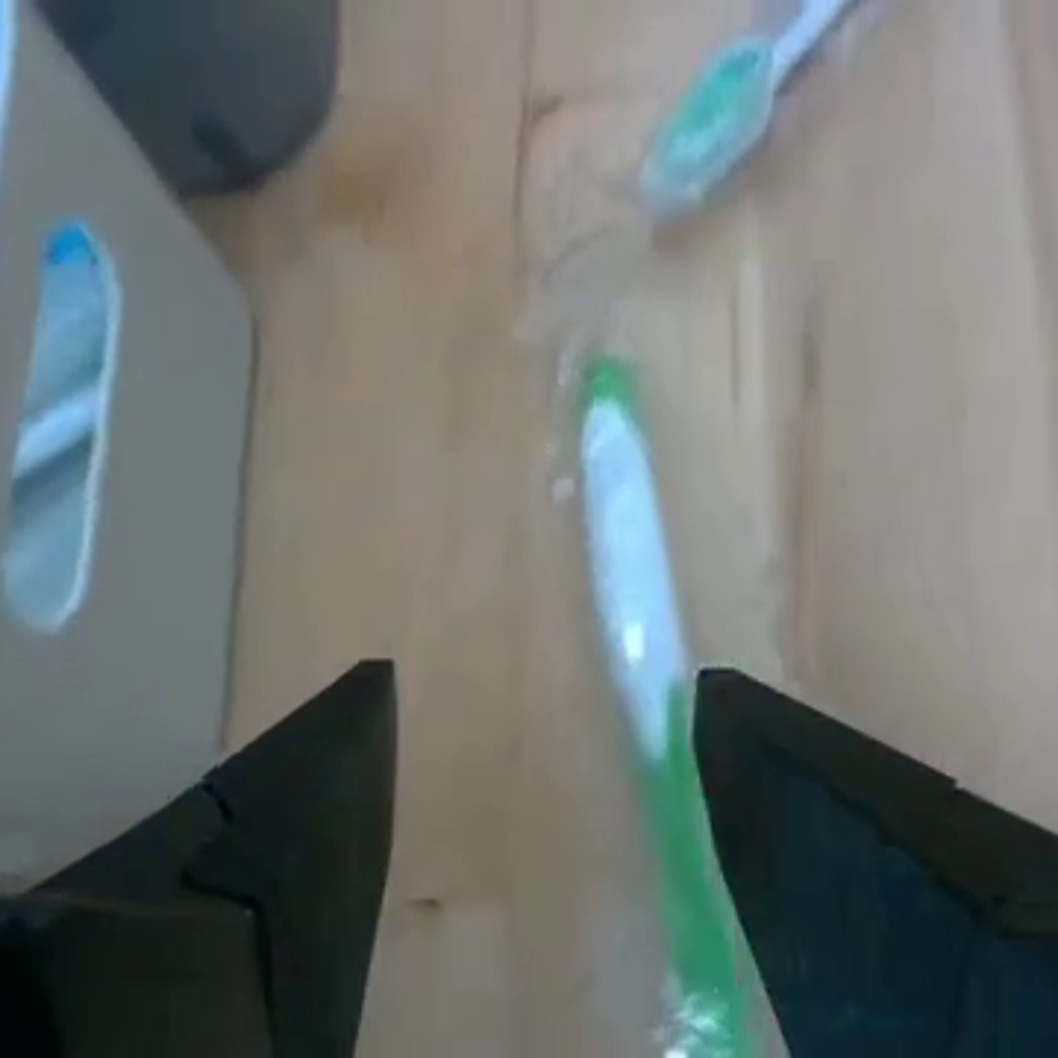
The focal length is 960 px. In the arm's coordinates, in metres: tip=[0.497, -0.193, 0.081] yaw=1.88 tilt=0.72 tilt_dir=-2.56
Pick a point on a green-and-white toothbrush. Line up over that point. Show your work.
Green-and-white toothbrush: at (645, 677)
Going straight down, the gripper lands at: (596, 755)
Error right in the picture ≈ 0.009 m
Error up in the picture ≈ 0.013 m
Picture right, in the arm's axes = (cos(yaw), sin(yaw)) = (cos(1.88), sin(1.88)) = (-0.304, 0.953)
Picture up, in the arm's axes = (-sin(yaw), cos(yaw)) = (-0.953, -0.304)
Move = error right × picture right + error up × picture up = 0.009 × (-0.304, 0.953) + 0.013 × (-0.953, -0.304) = (-0.015, 0.005) m
Goal = tip + move = (0.497, -0.193) + (-0.015, 0.005) = (0.482, -0.188) m
Distance to move = √((-0.015)² + 0.005²) = 0.016 m
Lined up already (within 0.02 m)? 0.016 < 0.02, so yes
